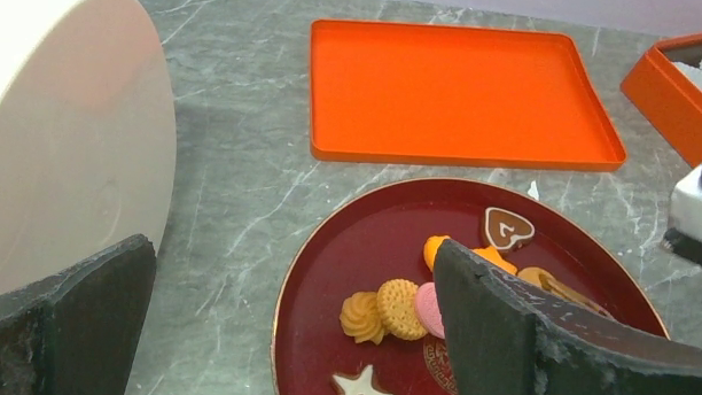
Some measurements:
After a quarter turn to the right, which edge would the heart be closer to, the top or bottom? Answer in JSON.

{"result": "bottom"}

If the items were numbered upward starting from the bottom of the picture, which of the white cylinder near (1, 114) or the heart gets the smaller number? Answer in JSON.

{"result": "the heart"}

If I nudge the white cylinder near (1, 114) closer to the heart, which way does it travel in the photo, right or left? Answer in JSON.

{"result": "right"}

With y measured downward from the top of the image, whose center has the higher y number, the white cylinder near (1, 114) or the heart? Answer in JSON.

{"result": "the heart"}

